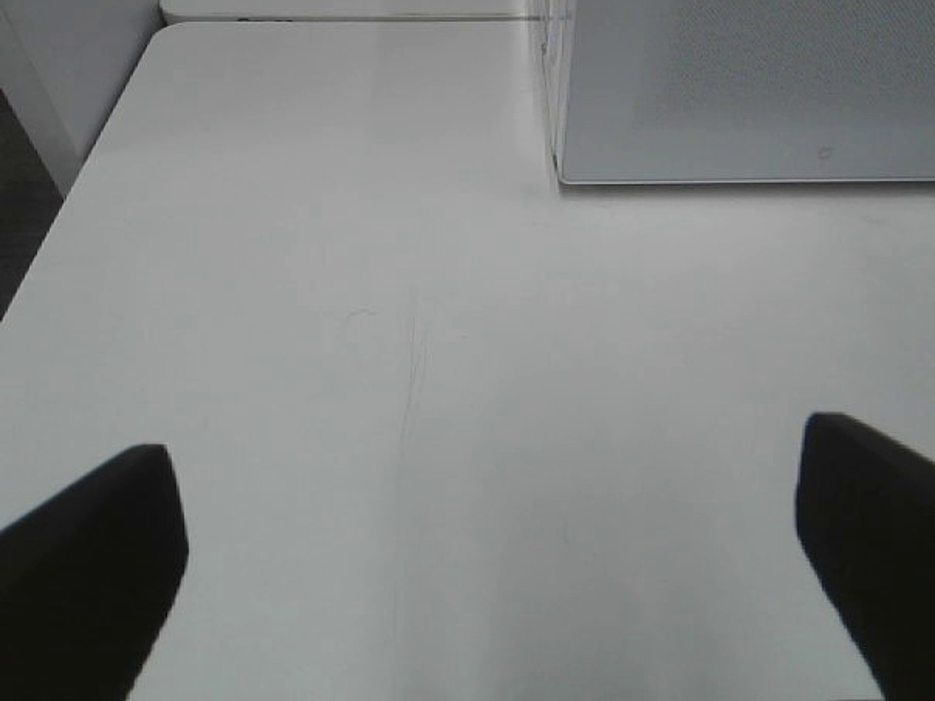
[request] Hey, is the microwave near (x=697, y=70) within 900 mm of your fingertips right now?
(A) Yes
(B) No
[reply] A
